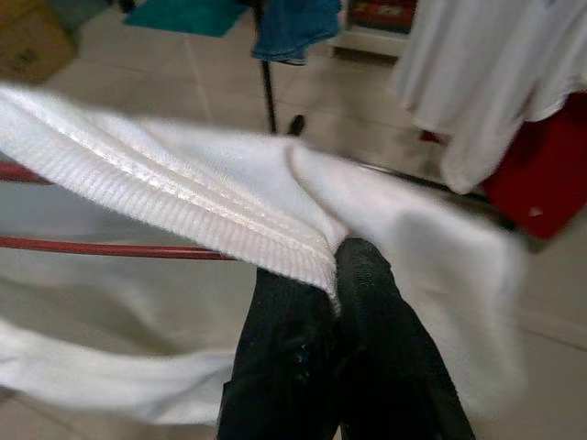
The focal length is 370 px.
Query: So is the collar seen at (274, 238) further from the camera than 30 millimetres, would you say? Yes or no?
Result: yes
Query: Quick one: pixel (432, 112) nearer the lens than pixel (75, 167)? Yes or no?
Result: no
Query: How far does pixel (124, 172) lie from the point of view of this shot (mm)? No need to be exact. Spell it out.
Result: sixty-eight millimetres
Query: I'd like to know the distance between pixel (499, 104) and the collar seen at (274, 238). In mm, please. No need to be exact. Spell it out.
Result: six hundred thirty-six millimetres
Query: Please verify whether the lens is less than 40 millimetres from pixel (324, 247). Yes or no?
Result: no
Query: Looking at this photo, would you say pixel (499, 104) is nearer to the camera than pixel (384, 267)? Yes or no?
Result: no
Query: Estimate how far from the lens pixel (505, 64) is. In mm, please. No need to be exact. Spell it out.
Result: five hundred forty-four millimetres
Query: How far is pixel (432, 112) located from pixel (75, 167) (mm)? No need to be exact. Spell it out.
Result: seven hundred fifty-four millimetres
